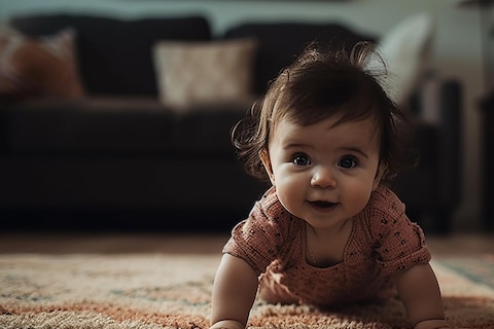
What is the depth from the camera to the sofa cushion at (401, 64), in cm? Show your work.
Edges: (429, 13), (388, 94)
Real span across the view ≈ 34.8 cm
Span in the image = √((429 - 388)² + (94 - 13)²) = 91 px
Focal length ≈ 640 px
Depth = focal length × real span / span in the image = 640 × 34.8 / 91 = 244.7 cm
